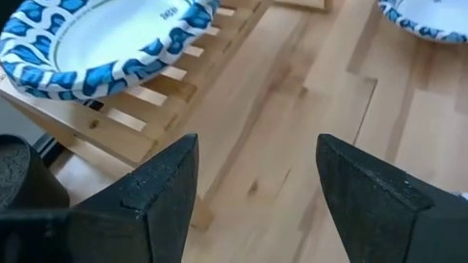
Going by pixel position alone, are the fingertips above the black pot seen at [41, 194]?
yes
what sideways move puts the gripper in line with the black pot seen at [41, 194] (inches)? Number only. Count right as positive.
-8.5
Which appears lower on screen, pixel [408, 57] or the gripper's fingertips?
the gripper's fingertips
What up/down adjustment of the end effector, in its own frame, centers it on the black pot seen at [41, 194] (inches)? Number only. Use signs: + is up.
-6.5
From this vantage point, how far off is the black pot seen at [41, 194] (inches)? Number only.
13.3
